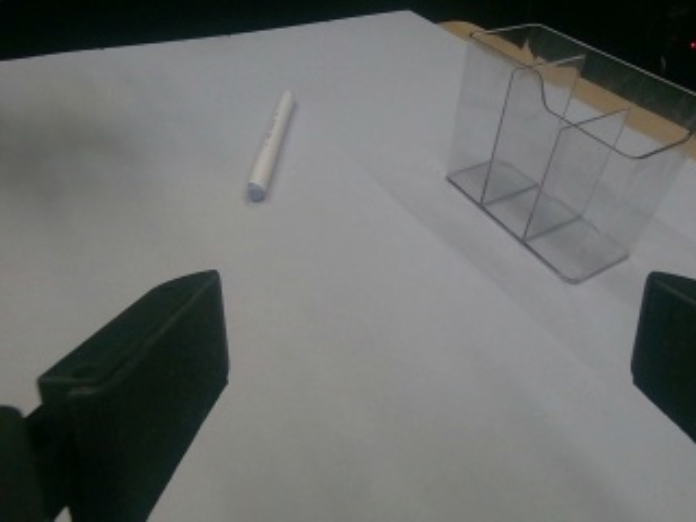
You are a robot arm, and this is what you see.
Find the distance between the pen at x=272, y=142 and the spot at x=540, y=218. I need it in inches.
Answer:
7.8 in
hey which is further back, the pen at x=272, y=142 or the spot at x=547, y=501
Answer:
the pen at x=272, y=142
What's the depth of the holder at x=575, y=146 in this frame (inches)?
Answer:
9.2 in
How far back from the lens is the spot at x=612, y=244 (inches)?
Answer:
10.2 in
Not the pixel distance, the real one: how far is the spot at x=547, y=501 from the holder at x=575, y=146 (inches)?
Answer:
6.6 in
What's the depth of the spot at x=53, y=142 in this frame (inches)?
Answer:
14.2 in
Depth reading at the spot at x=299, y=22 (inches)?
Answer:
23.9 in
